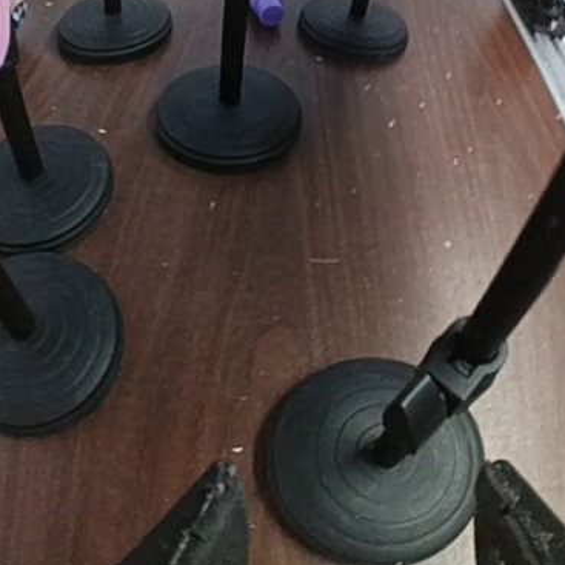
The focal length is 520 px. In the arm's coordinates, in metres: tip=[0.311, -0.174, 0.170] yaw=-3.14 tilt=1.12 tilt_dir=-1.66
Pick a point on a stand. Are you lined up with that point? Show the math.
Stand: at (108, 30)
Going straight down, the gripper lands at: (299, 537)
Error right in the picture: about -0.201 m
Error up in the picture: about 0.364 m
Picture right, in the arm's axes = (cos(yaw), sin(yaw)) = (cos(-3.14), sin(-3.14)) = (-1.000, -0.002)
Picture up, in the arm's axes = (-sin(yaw), cos(yaw)) = (0.002, -1.000)
Move = error right * picture right + error up * picture up = -0.201 * (-1.000, -0.002) + 0.364 * (0.002, -1.000) = (0.202, -0.364) m
Goal = tip + move = (0.311, -0.174) + (0.202, -0.364) = (0.513, -0.538) m
Distance to move = sqrt(0.202^2 + (-0.364)^2) = 0.416 m
Lined up (within 0.02 m)? 0.416 >= 0.02, so no
